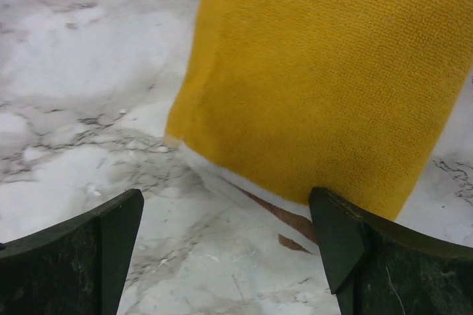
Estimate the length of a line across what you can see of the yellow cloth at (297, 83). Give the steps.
True span ≈ 14.1 cm
Edges: (188, 65), (450, 110)
Span in the image = sqrt((450 - 188)^2 + (110 - 65)^2) = 266 px
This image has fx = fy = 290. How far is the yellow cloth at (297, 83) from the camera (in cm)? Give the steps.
Depth = focal length * true span / span in the image = 290 * 14.1 / 266 = 15.4 cm
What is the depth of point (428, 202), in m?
0.168
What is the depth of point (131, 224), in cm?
13.2
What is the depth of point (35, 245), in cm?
7.6
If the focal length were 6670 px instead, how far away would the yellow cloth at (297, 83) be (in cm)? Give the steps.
Depth = focal length * true span / span in the image = 6670 * 14.1 / 266 = 353.6 cm
